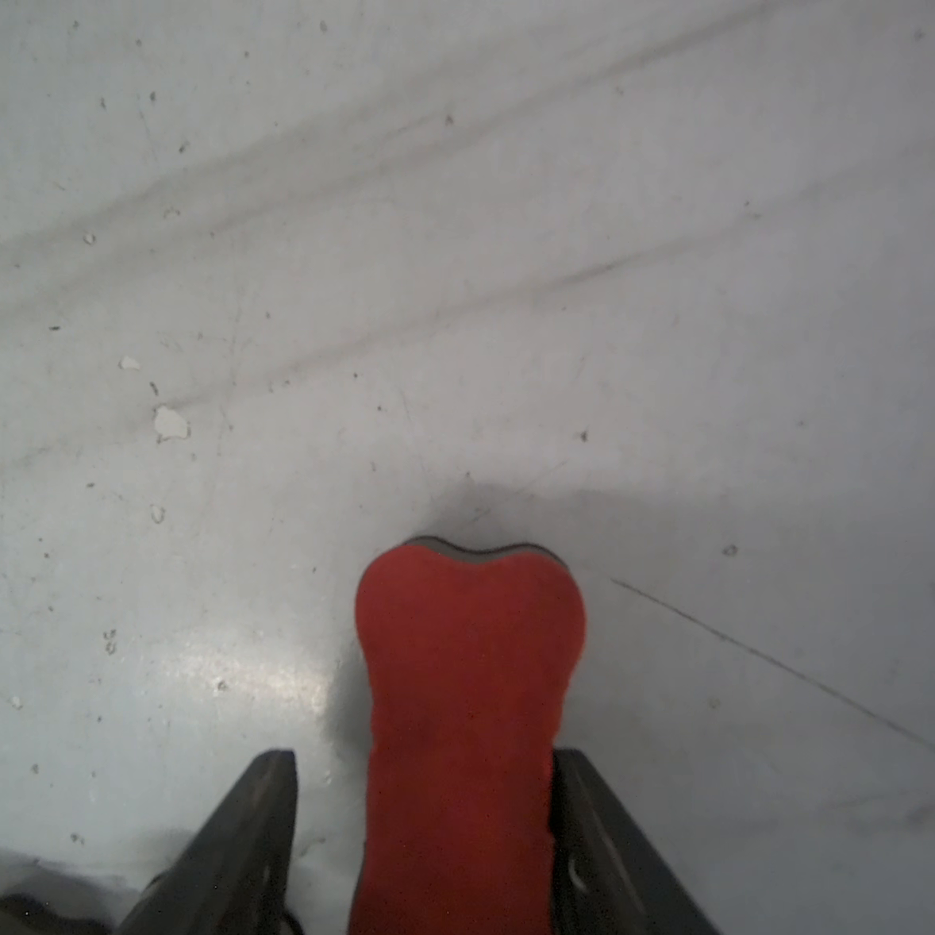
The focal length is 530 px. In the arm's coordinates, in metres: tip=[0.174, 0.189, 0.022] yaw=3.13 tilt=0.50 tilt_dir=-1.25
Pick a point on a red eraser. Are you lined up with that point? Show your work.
Red eraser: pixel (466, 700)
Where the gripper would land: (424, 781)
Error right in the picture ~ 0.009 m
Error up in the picture ~ 0.019 m
Picture right, in the arm's axes = (cos(yaw), sin(yaw)) = (cos(3.13), sin(3.13)) = (-1.000, 0.012)
Picture up, in the arm's axes = (-sin(yaw), cos(yaw)) = (-0.012, -1.000)
Move = error right * picture right + error up * picture up = 0.009 * (-1.000, 0.012) + 0.019 * (-0.012, -1.000) = (-0.009, -0.019) m
Target = tip + move = (0.174, 0.189) + (-0.009, -0.019) = (0.165, 0.170) m
Length of the move = sqrt((-0.009)**2 + (-0.019)**2) = 0.021 m
Lined up (within 0.02 m)? 0.021 >= 0.02, so no
